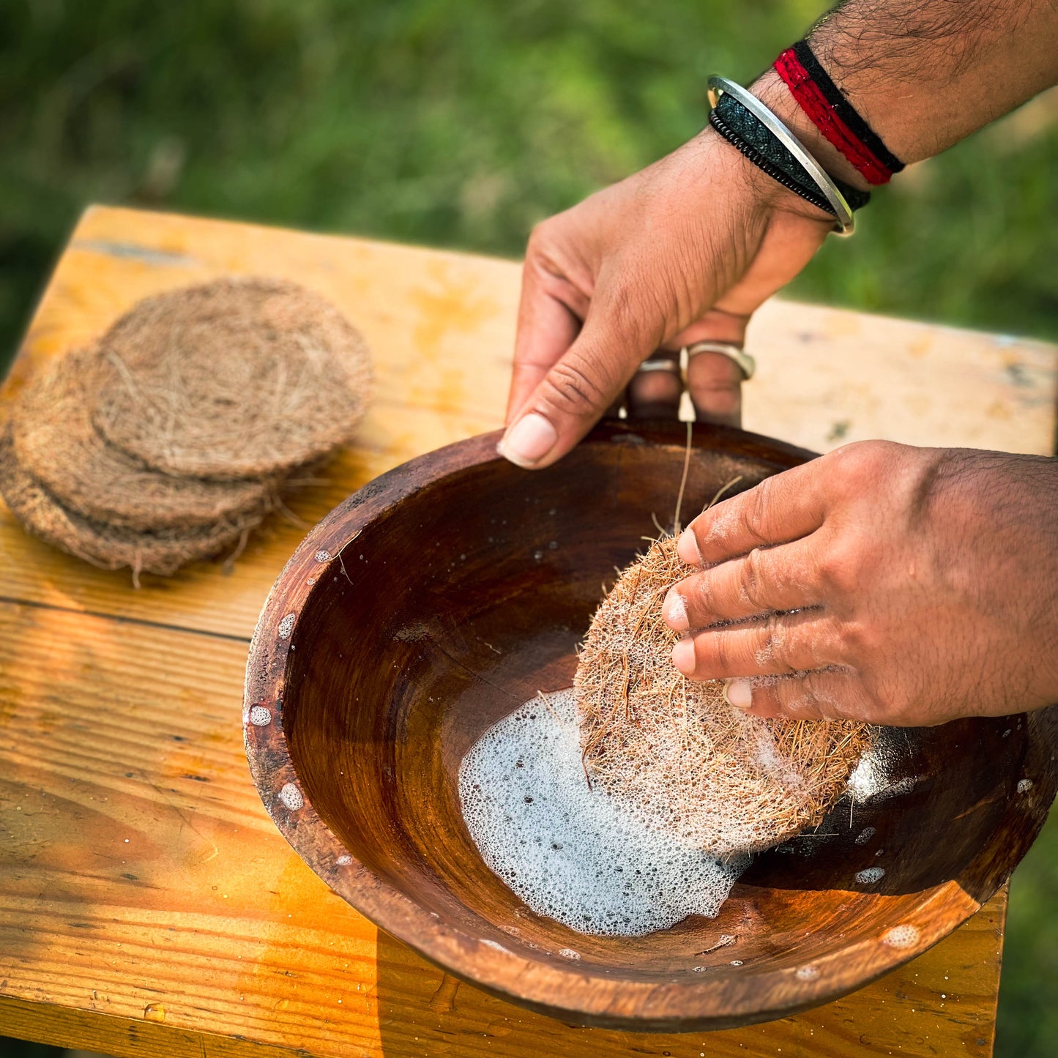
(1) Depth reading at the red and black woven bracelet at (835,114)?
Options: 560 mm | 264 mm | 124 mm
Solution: 560 mm
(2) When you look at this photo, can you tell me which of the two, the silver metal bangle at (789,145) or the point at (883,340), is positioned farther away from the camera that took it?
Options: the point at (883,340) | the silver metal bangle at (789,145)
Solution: the point at (883,340)
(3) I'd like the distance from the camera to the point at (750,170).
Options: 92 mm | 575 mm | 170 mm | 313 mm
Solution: 575 mm
